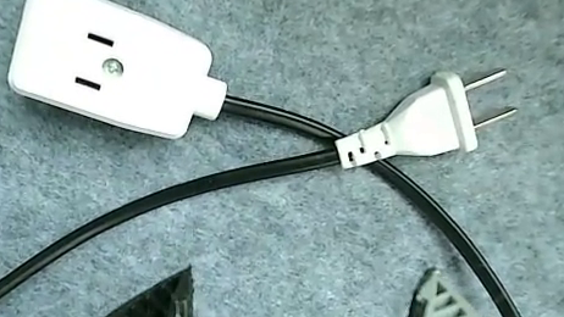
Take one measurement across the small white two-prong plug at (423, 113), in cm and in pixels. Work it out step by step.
Physical size ~ 2.0 cm
Edges: (420, 90), (429, 156)
Apparent size = sqrt((429 - 420)**2 + (156 - 90)**2) = 67 px
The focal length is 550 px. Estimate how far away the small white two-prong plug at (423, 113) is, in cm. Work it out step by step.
Distance = focal length * physical size / apparent size = 550 * 2.0 / 67 = 16.4 cm
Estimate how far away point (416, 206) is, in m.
0.179
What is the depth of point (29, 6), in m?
0.133
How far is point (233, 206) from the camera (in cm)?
17.9
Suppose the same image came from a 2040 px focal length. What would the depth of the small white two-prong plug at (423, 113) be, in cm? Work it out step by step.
Distance = focal length * physical size / apparent size = 2040 * 2.0 / 67 = 60.9 cm
